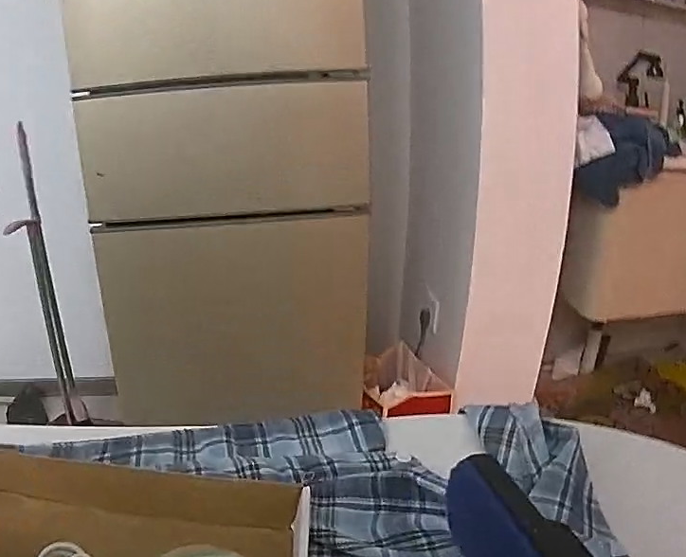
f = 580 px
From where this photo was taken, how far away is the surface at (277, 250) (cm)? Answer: 106.4cm
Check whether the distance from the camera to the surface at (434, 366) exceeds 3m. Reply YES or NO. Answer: NO
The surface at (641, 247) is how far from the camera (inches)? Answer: 51.4in
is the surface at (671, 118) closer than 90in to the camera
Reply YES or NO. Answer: YES
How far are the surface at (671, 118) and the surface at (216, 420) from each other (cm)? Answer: 166.3cm
